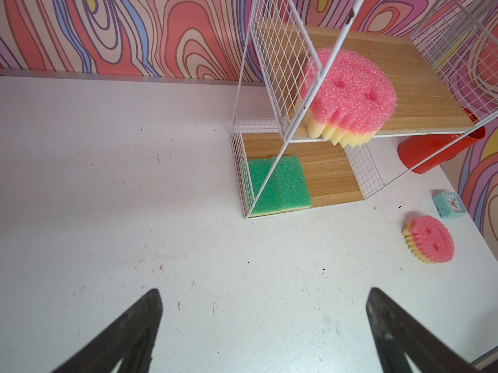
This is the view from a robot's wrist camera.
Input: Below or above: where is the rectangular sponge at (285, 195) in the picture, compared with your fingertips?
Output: above
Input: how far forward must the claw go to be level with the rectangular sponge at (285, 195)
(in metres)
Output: 0.310 m
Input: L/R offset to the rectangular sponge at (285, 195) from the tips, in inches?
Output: 1.8 in right
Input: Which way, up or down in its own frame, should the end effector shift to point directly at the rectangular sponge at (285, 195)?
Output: down
